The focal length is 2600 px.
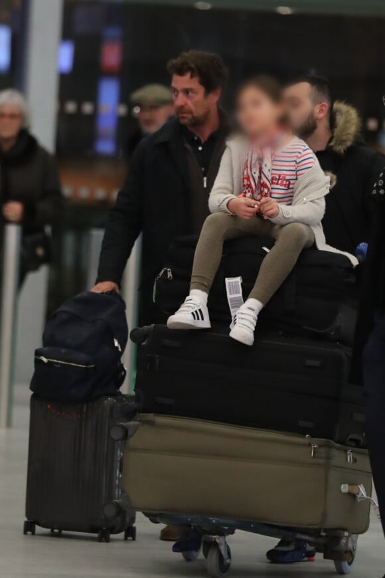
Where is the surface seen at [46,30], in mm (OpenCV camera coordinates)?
(-1238, -2192, 22078)

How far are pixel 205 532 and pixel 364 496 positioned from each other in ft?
1.71

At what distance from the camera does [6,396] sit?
16.1 m

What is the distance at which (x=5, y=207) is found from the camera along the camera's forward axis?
16.7 metres

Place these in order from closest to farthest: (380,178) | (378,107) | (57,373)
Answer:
(380,178) → (57,373) → (378,107)

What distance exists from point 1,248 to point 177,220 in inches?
265

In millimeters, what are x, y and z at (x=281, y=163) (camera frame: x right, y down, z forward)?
(287, -408, 8422)

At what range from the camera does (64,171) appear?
2205cm

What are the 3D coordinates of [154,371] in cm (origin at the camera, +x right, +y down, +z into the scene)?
(-12, 26, 827)

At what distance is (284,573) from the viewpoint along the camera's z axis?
8.63 m

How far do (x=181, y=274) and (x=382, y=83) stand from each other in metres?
13.7

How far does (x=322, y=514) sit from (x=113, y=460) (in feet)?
5.60

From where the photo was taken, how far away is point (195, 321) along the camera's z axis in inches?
319

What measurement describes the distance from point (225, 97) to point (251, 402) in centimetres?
232

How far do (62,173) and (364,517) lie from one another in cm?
1369

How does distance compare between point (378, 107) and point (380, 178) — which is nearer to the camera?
point (380, 178)

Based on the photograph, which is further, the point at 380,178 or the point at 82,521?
the point at 82,521

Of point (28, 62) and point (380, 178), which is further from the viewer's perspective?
point (28, 62)

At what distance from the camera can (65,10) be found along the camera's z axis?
22078 millimetres

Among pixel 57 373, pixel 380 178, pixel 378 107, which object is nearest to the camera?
pixel 380 178

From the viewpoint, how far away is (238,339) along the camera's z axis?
26.0 ft

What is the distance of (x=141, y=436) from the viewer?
27.2ft

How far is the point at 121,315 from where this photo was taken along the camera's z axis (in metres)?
9.36
